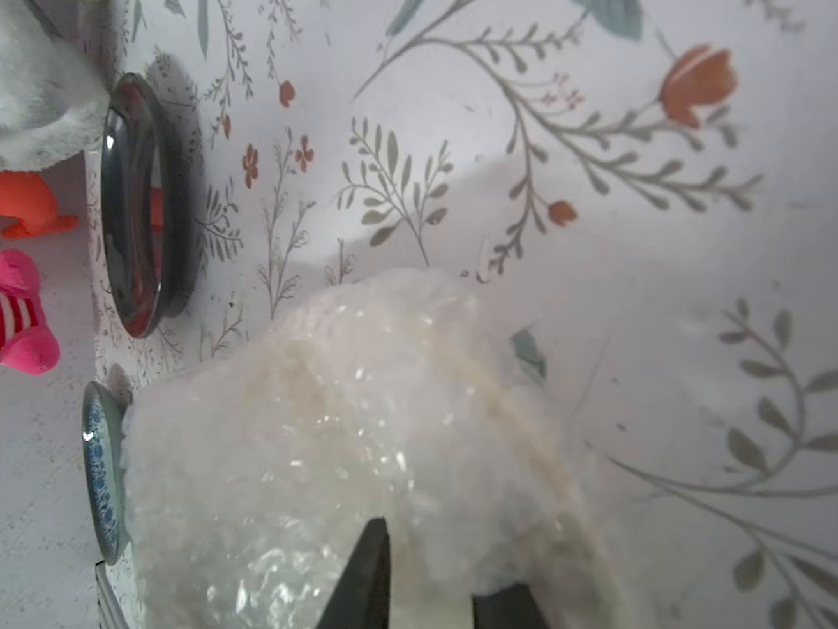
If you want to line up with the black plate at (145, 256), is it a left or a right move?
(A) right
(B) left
(B) left

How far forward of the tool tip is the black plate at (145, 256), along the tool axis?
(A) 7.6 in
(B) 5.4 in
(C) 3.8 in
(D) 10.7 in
(A) 7.6 in

